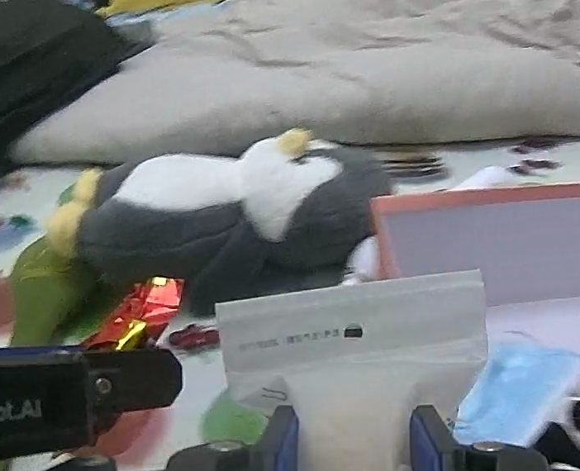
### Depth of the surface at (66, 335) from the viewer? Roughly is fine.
22 in.

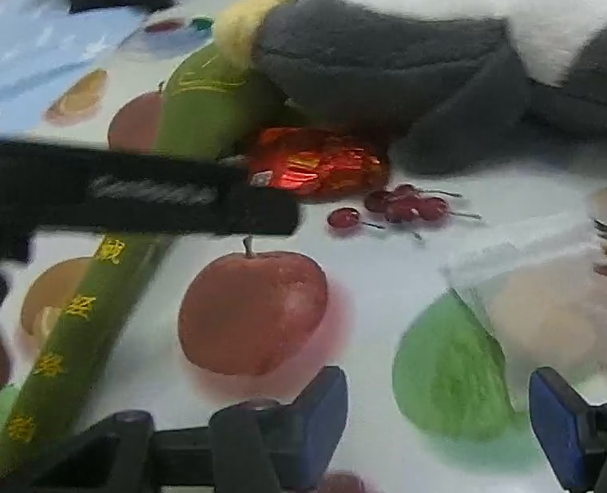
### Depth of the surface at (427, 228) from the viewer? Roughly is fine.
13 in.

